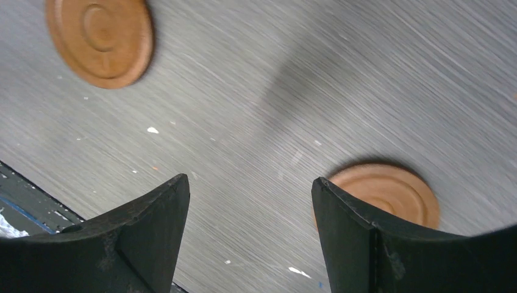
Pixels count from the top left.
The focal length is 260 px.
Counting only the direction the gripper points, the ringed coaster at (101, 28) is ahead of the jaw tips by 15.8 cm.
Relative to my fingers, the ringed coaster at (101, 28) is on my left.
